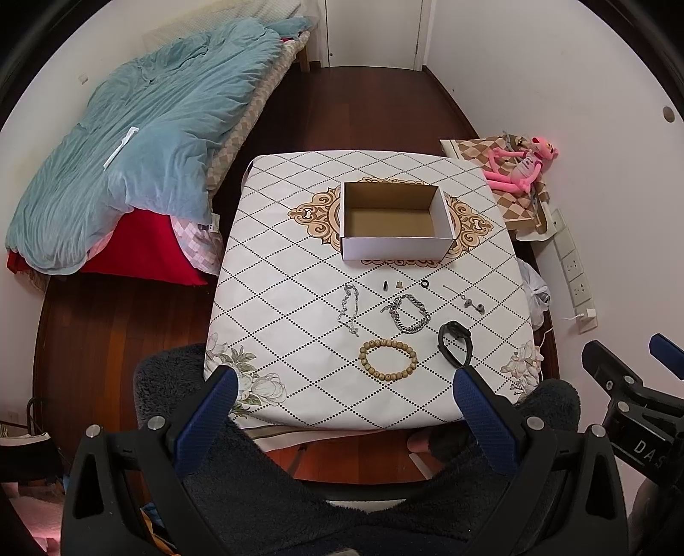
How far into the scene is the blue duvet @ (141,140), counting from the camera?
39.5 cm.
Which is farther away in this picture, the empty white cardboard box @ (396,222) or the table @ (299,341)?
The empty white cardboard box.
What's the z-distance of the point at (160,291) from the camera?
92.4 cm.
